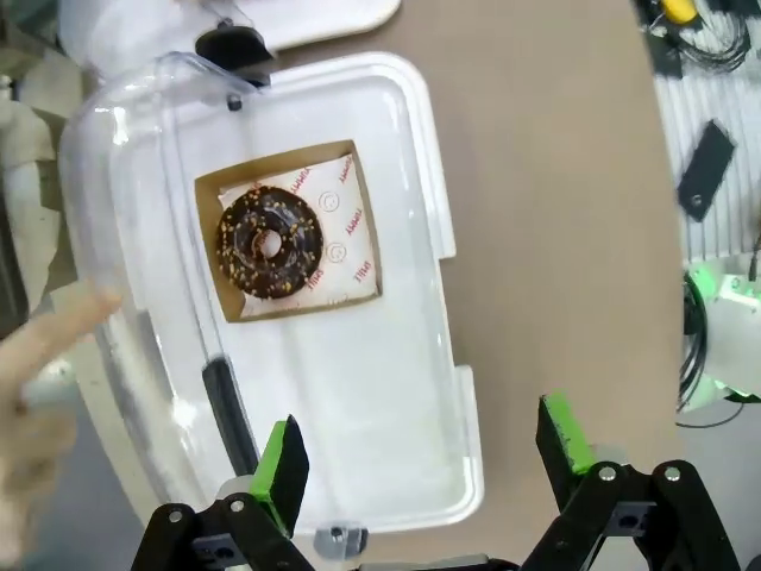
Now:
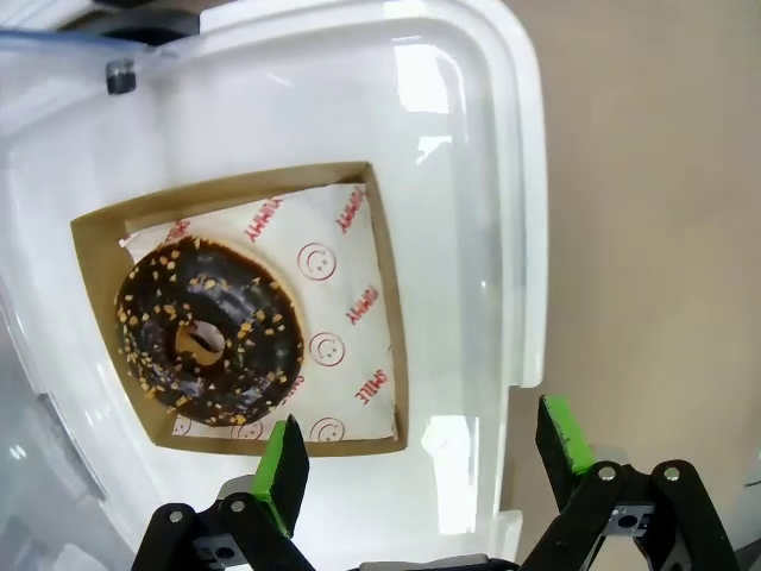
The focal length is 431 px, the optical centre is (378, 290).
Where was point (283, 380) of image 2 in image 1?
[313, 258]
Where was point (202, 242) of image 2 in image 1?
[271, 187]
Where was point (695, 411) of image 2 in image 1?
[589, 296]
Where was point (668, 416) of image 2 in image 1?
[568, 299]
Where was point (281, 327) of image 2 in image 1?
[312, 227]
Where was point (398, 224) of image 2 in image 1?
[370, 176]
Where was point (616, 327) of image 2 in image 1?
[506, 231]
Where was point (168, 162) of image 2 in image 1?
[250, 152]
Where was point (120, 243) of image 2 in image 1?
[219, 197]
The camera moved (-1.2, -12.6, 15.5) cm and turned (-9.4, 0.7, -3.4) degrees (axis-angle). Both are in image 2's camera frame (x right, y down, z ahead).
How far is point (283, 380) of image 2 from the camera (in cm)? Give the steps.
Match in image 1: (313, 258)
Lens distortion: small
Corrected for the turn = (313, 258) rotated by (9.4, -0.7, 3.4) degrees = (310, 181)
Parallax in y = 181 - 380 = -199 px
Pixels from centre = 181 - 290 = -109 px
Depth = (focal length * move down - pixels from centre * move ahead) / parallax = (431 * (-12.6) - (-109) * 15.5) / (-199) = (-5430.6 - (-1689.5)) / (-199) = -3741.1 / (-199) = 18.8 cm
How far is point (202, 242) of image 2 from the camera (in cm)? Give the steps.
Match in image 1: (271, 187)
Lens distortion: too large to triangulate
Depth by eye ~ 17.2 cm
